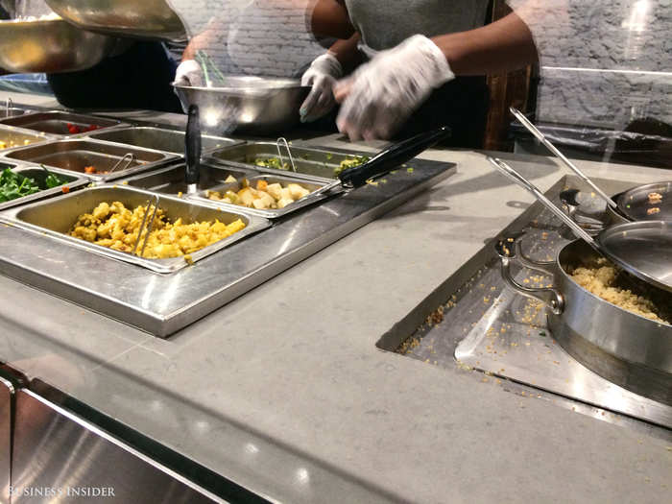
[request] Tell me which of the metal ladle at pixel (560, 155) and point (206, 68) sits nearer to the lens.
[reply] metal ladle at pixel (560, 155)
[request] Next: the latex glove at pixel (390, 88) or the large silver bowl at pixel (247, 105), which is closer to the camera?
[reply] latex glove
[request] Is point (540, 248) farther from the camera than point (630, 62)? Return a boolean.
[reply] false
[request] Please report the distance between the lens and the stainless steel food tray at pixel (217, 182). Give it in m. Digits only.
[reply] 1.38
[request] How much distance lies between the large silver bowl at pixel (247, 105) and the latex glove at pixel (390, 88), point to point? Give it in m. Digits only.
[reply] 0.33
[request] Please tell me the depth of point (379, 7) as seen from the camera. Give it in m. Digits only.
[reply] 1.56
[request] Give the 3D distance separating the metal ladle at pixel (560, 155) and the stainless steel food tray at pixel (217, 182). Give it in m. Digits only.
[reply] 0.57
